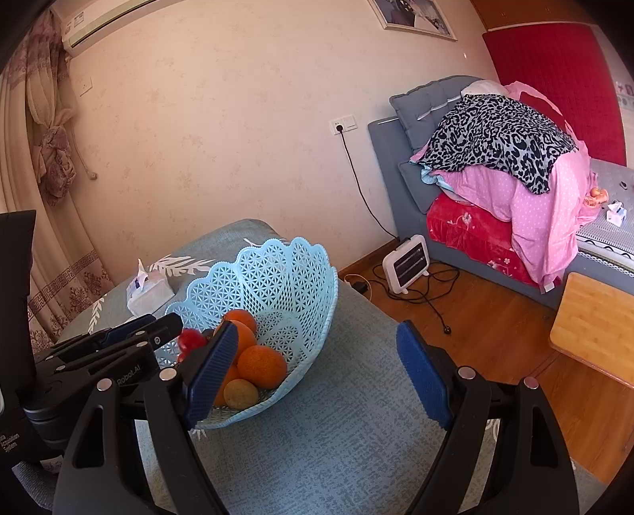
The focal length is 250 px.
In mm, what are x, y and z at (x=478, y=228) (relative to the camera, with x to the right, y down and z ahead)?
(772, -142, 984)

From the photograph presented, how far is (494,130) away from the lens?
30.74 inches

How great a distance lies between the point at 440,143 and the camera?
3.736 feet

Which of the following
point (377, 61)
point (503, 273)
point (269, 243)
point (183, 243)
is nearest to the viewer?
point (269, 243)

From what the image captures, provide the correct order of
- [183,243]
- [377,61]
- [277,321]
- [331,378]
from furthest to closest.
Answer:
[377,61] → [183,243] → [277,321] → [331,378]

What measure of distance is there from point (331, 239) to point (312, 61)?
1.113 meters

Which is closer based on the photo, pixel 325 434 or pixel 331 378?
pixel 325 434

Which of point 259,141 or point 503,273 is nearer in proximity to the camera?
point 503,273

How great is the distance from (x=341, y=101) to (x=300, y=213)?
28.84 inches

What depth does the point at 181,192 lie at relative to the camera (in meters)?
1.053

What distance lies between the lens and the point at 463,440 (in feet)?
0.135

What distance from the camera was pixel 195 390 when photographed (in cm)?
6.5

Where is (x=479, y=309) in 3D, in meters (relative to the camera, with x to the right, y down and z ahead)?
(0.773, 0.245, 0.968)

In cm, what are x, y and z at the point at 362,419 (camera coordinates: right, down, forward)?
(2.9, 10.3, 12.9)

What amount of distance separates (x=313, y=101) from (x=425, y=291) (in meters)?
1.229

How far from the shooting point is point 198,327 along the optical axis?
0.857ft

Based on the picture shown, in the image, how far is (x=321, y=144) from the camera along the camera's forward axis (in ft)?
4.206

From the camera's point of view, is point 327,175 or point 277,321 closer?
point 277,321

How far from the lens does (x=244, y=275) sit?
293 millimetres

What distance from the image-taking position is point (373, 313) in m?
0.215

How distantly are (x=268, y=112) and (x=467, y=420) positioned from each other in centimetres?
137.2

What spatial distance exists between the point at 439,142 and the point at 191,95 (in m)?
1.350

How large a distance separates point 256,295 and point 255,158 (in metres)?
1.068
